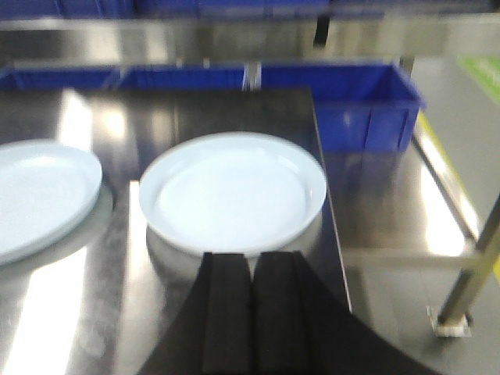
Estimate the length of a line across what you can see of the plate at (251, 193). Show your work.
Real size ≈ 17.9 cm
Edges: (140, 192), (325, 194)
Size in pixels = sqrt((325 - 140)^2 + (194 - 192)^2) = 185 px
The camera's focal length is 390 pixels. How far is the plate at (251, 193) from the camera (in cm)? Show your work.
Depth = focal length * real size / size in pixels = 390 * 17.9 / 185 = 37.7 cm
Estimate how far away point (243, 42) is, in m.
0.564
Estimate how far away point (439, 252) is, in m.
0.859
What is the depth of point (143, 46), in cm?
57.9
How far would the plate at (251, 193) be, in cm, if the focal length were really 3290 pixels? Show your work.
Depth = focal length * real size / size in pixels = 3290 * 17.9 / 185 = 318.3 cm
